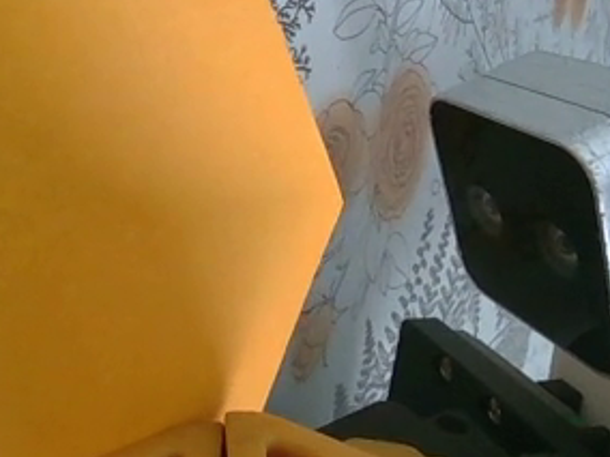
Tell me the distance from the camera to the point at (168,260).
8.2 cm
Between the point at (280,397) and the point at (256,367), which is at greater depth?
the point at (280,397)
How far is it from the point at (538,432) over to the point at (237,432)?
8.9 cm
